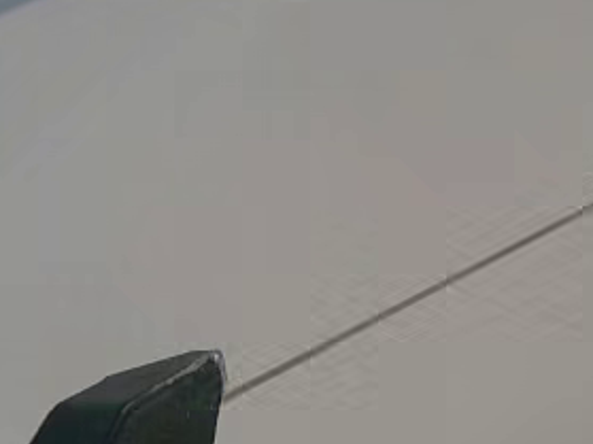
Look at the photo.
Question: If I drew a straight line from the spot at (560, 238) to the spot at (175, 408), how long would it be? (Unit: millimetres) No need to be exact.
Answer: 224 mm.

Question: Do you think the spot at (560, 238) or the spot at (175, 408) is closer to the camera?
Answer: The spot at (175, 408).

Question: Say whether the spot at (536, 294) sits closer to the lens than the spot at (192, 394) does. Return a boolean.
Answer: False

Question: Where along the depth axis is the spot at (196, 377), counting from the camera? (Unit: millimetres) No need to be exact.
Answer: 93 mm.

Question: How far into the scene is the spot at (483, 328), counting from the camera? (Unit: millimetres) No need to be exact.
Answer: 263 mm.

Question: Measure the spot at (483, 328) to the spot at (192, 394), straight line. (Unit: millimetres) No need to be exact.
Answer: 187 mm.

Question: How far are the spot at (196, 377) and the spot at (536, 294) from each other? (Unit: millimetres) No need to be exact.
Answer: 197 mm.

